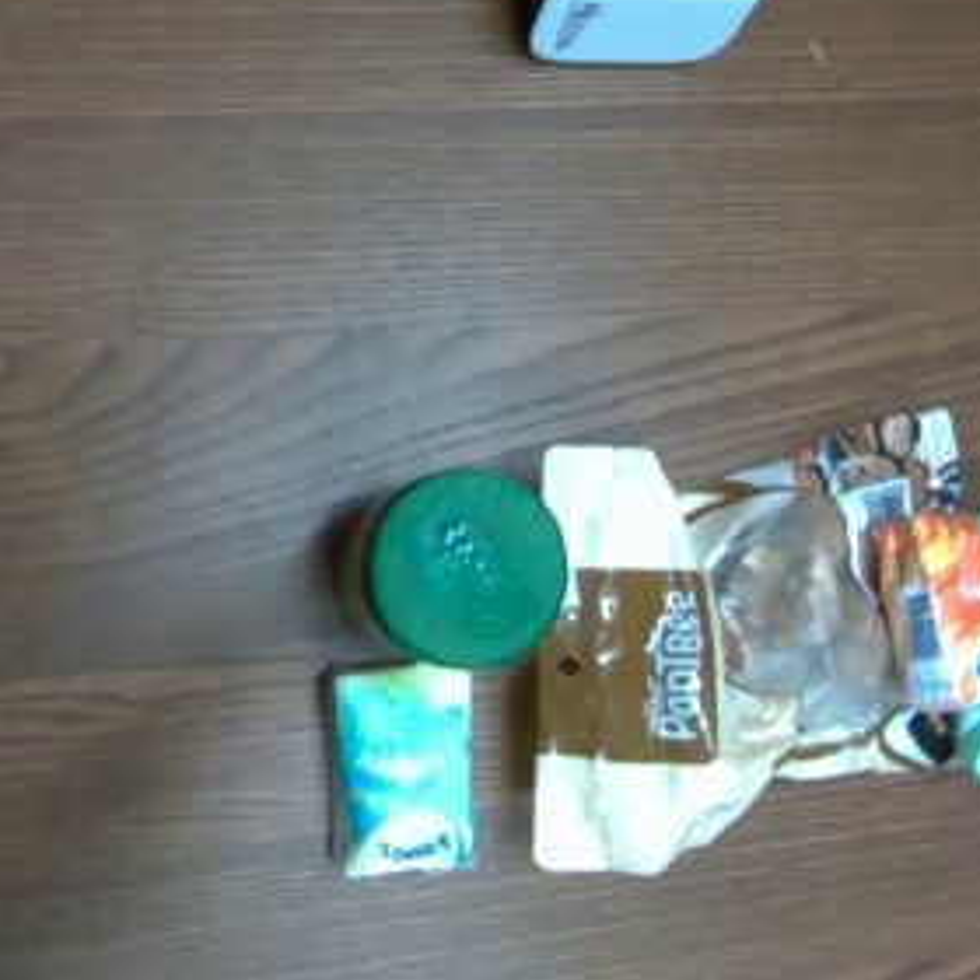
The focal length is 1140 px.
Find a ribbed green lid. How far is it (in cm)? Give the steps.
Location: (463, 554)
Opposite edges: (365, 568), (565, 568)
Span in pixels = 565 - 365 = 200 px
Physical span: about 6.6 cm
Depth = focal length * physical span / span in pixels = 1140 * 6.6 / 200 = 37.6 cm
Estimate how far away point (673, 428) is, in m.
0.483
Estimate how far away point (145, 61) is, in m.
0.448
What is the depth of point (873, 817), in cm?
48.8
